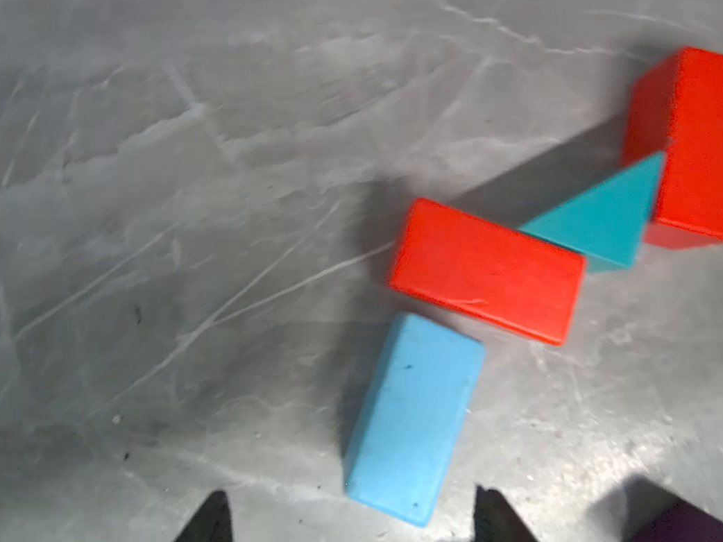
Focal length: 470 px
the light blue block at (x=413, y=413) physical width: 3cm
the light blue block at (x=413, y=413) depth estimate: 15cm
